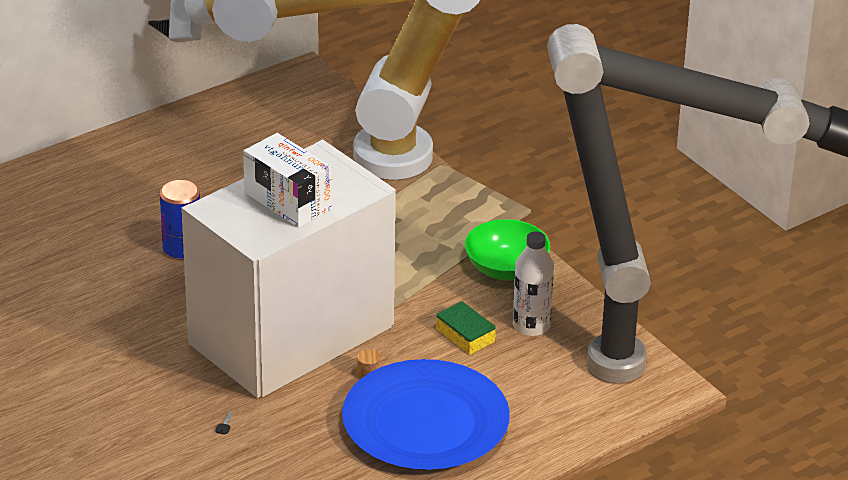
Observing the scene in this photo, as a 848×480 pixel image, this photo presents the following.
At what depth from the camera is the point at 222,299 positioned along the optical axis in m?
4.108

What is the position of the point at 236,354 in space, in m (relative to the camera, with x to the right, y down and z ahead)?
(-0.293, 0.179, 4.145)

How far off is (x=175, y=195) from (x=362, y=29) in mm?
2318

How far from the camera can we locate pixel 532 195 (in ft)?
19.956

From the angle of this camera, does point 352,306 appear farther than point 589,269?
No

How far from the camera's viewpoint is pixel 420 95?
457.0cm

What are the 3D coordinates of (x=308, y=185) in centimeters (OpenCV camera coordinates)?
(-17.5, -8.3, 402.5)

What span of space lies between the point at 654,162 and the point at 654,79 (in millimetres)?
2301

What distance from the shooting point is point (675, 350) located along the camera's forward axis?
18.527ft

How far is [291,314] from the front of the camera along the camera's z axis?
410.3 centimetres

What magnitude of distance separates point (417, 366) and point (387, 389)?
0.219 feet

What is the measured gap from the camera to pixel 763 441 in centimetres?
542.0

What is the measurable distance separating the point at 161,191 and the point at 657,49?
2452mm

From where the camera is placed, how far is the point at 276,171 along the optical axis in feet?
13.232

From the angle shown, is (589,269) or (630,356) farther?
(589,269)

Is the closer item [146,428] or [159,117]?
[146,428]

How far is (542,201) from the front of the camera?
6065mm
